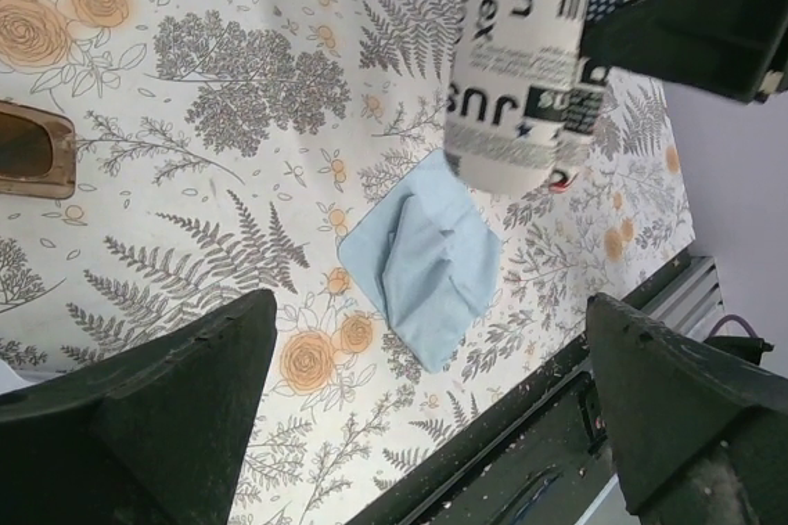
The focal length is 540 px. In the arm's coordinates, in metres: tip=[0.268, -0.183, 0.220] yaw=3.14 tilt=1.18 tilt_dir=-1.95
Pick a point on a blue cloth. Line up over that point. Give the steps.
Blue cloth: at (421, 254)
Where the gripper would land: (179, 311)
Error right in the picture ~ 0.168 m
Error up in the picture ~ 0.047 m
Picture right, in the arm's axes = (cos(yaw), sin(yaw)) = (cos(3.14), sin(3.14)) = (-1.000, 0.002)
Picture up, in the arm's axes = (-sin(yaw), cos(yaw)) = (-0.002, -1.000)
Move = error right * picture right + error up * picture up = 0.168 * (-1.000, 0.002) + 0.047 * (-0.002, -1.000) = (-0.168, -0.047) m
Target = tip + move = (0.268, -0.183) + (-0.168, -0.047) = (0.100, -0.230) m
Distance to move = sqrt((-0.168)**2 + (-0.047)**2) = 0.174 m
Lined up to begin with (within 0.02 m)? 0.174 >= 0.02, so no
